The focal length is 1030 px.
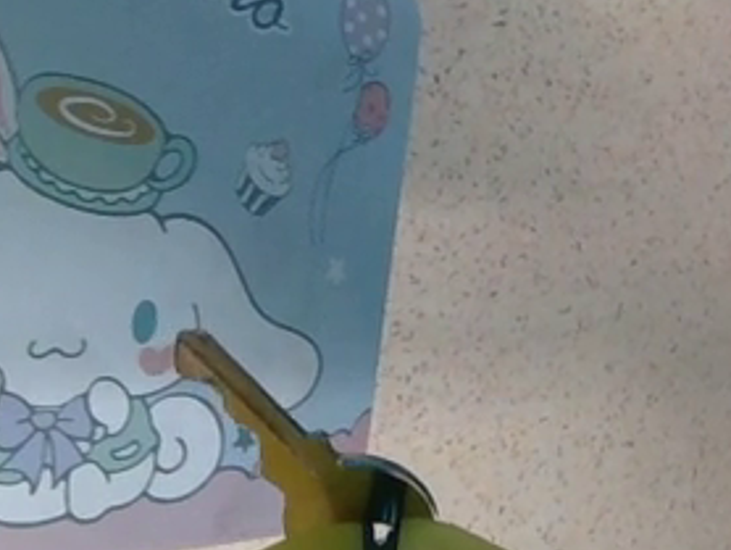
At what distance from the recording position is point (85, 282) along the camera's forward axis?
18.4cm

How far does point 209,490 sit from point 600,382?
284 mm

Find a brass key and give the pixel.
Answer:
(240,401)

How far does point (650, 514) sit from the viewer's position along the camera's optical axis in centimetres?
50.6

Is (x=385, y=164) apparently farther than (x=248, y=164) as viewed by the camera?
Yes

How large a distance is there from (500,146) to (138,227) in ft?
0.73

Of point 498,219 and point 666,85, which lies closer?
point 498,219

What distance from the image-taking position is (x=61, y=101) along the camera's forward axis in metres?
0.17

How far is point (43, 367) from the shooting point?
0.592 feet

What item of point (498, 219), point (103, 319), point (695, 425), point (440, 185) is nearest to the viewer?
point (103, 319)

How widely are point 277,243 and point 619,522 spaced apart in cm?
32.4

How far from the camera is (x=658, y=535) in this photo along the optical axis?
0.51 metres

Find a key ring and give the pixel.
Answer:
(406, 488)

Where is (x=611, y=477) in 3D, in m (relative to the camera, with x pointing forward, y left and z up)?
(0.475, -0.113, -0.092)

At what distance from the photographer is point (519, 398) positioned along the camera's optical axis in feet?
1.36

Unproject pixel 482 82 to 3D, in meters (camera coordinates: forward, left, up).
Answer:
(0.377, -0.043, 0.072)

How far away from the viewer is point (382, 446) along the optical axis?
1.181 ft

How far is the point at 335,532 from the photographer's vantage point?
8.8cm
